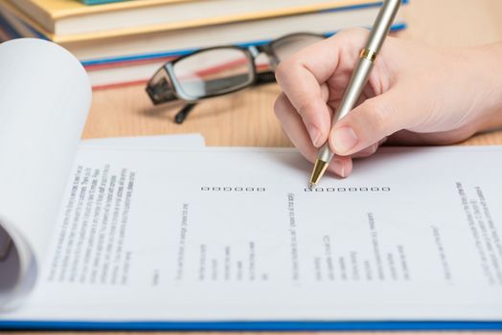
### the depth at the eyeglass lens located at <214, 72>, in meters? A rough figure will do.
0.68

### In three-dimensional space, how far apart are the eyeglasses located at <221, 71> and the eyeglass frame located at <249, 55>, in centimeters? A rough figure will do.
2

